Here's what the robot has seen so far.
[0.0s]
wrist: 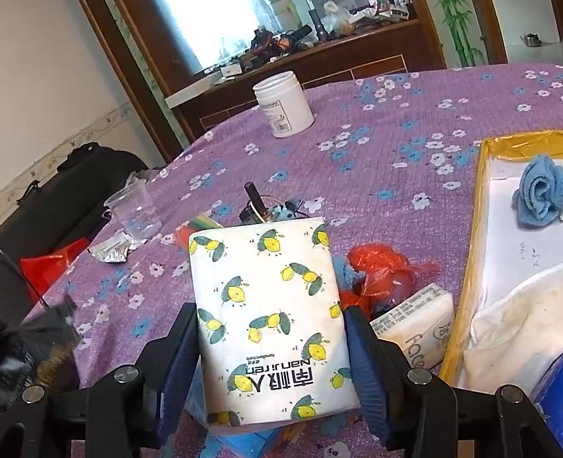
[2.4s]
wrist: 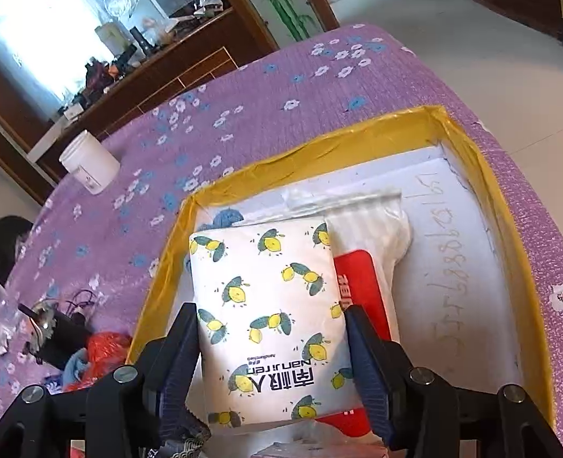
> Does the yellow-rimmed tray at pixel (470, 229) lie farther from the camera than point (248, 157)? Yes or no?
no
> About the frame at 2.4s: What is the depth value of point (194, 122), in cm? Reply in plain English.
The distance from the camera to point (194, 122) is 56 cm.
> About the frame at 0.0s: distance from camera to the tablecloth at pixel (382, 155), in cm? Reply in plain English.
Along the camera's viewing axis, the tablecloth at pixel (382, 155) is 40 cm out.
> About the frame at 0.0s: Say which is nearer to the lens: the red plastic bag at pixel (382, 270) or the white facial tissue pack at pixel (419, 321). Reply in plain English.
In the comparison between the red plastic bag at pixel (382, 270) and the white facial tissue pack at pixel (419, 321), the closer to the camera is the white facial tissue pack.
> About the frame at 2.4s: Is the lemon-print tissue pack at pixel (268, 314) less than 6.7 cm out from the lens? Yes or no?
no
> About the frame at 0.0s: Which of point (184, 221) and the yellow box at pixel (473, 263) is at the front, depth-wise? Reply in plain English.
Between point (184, 221) and the yellow box at pixel (473, 263), the one more in the foreground is the yellow box at pixel (473, 263).
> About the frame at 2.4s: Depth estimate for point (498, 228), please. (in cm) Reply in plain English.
From the lens, point (498, 228) is about 14 cm away.
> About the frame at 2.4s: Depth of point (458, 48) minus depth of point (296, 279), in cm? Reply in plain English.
The additional distance from the camera to point (458, 48), beyond point (296, 279), is 155 cm.
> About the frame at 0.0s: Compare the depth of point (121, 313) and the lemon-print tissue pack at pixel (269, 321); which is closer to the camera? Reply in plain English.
Depth-wise, of point (121, 313) and the lemon-print tissue pack at pixel (269, 321), the nearer is the lemon-print tissue pack at pixel (269, 321).
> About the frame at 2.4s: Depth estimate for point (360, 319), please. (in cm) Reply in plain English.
The camera sees point (360, 319) at a depth of 10 cm.
